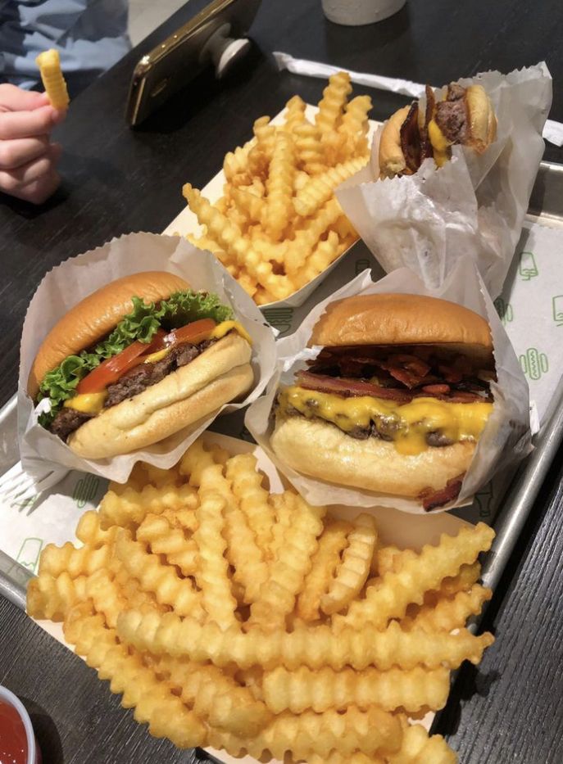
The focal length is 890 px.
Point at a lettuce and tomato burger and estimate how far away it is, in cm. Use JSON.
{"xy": [138, 364], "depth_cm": 37.2}
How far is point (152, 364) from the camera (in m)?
0.372
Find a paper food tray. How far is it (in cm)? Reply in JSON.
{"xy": [216, 192], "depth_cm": 49.5}
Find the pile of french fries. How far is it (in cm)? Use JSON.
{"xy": [287, 195], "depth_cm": 42.4}
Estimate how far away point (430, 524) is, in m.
0.351
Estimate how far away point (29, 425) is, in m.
0.369
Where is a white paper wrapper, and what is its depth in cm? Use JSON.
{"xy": [498, 426], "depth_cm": 32.9}
